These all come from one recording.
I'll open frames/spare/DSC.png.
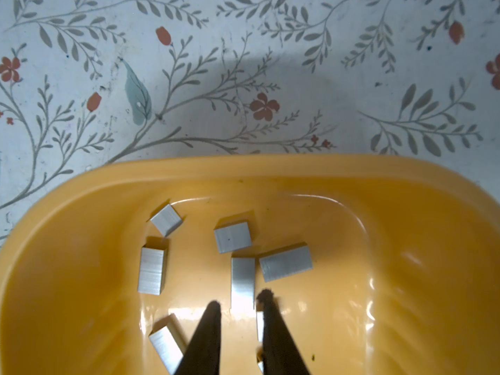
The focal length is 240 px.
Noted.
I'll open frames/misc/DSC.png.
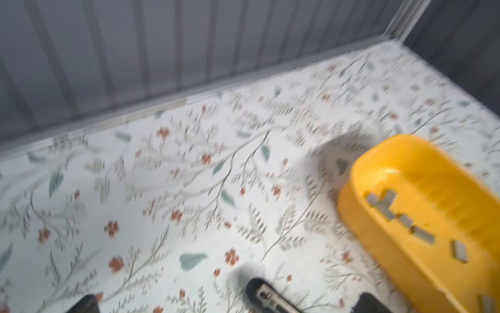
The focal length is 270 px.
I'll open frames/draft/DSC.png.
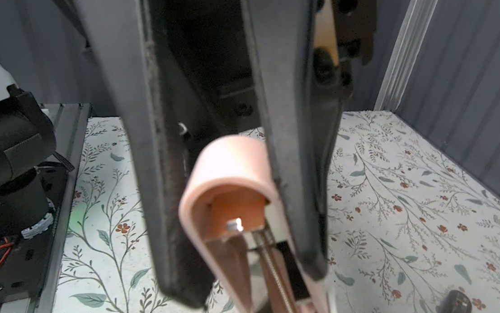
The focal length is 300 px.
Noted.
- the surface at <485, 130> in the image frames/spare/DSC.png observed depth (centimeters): 13.1
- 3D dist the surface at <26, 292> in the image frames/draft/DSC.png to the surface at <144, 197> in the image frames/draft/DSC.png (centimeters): 34.3
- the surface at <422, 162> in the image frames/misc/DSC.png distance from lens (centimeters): 40.4
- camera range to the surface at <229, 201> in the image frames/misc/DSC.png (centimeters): 35.0
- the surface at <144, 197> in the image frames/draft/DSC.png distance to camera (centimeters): 6.7
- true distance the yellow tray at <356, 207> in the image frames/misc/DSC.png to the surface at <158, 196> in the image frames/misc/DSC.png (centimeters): 24.0
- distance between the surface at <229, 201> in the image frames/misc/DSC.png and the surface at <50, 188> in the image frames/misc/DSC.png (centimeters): 22.1
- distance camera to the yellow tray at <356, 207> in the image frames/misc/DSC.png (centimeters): 32.6
